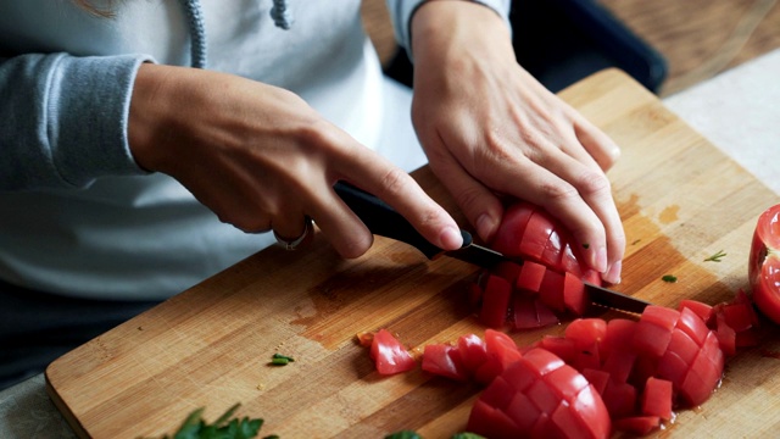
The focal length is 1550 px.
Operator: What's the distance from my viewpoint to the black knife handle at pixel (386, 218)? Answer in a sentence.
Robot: The depth is 74.7 centimeters.
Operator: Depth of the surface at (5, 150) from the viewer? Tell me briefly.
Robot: Around 72.2 centimeters.
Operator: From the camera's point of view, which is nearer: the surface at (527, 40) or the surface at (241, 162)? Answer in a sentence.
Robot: The surface at (241, 162) is in front.
